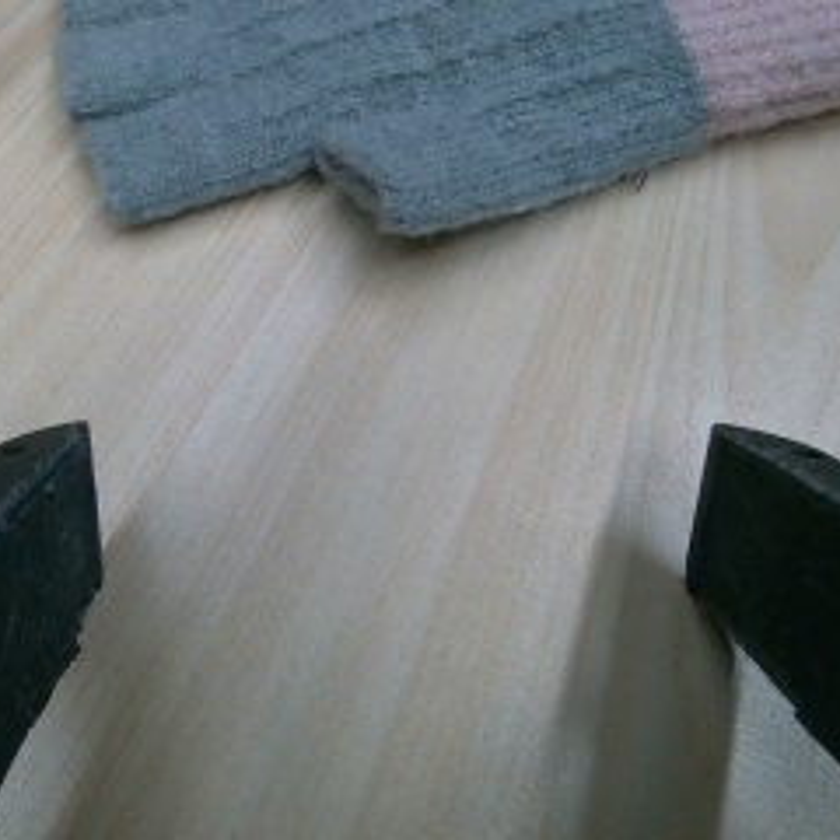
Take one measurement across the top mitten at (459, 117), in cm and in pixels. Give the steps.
True size ≈ 13.5 cm
Opposite edges: (78, 117), (803, 117)
Size in the image = 803 − 78 = 725 px
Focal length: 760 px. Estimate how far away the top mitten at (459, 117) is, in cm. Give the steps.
Distance from the camera = focal length × true size ÷ size in the image = 760 × 13.5 ÷ 725 = 14.2 cm
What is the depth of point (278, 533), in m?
0.106
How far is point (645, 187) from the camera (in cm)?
13.7
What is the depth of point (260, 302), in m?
0.125
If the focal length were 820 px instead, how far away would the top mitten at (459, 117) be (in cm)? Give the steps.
Distance from the camera = focal length × true size ÷ size in the image = 820 × 13.5 ÷ 725 = 15.3 cm
